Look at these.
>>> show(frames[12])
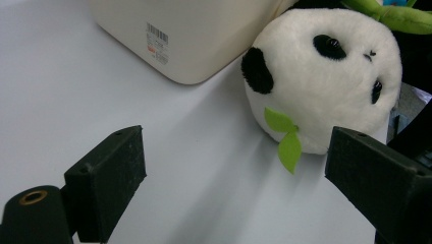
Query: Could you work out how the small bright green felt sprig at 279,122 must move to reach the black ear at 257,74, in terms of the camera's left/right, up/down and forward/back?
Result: left by 18 mm; up by 37 mm; back by 1 mm
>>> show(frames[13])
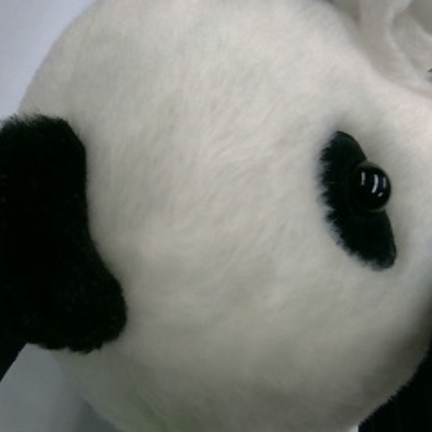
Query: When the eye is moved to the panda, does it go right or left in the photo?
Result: left
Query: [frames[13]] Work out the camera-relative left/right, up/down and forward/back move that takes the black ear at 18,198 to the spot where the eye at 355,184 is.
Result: right by 56 mm; up by 3 mm; forward by 11 mm
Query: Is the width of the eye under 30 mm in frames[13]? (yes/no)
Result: yes
